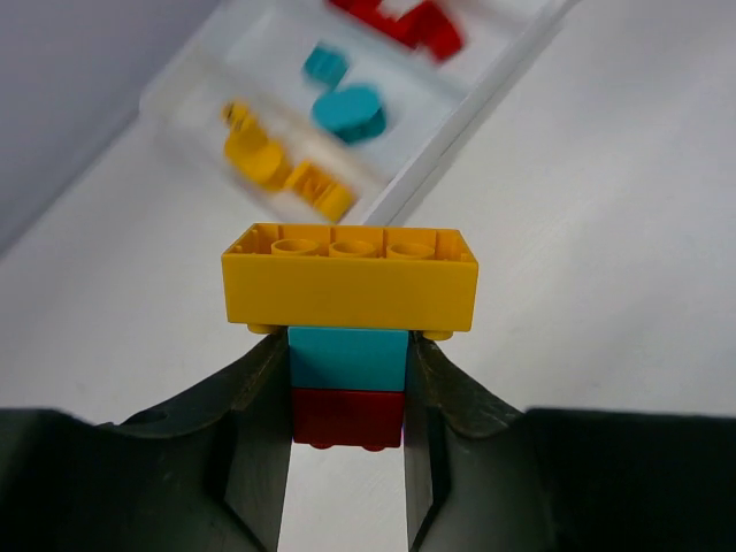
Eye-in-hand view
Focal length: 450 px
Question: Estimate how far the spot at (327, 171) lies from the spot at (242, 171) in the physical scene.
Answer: About 79 millimeters.

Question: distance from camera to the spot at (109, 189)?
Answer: About 468 millimeters.

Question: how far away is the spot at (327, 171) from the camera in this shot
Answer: About 391 millimeters.

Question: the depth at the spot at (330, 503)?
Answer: About 346 millimeters.

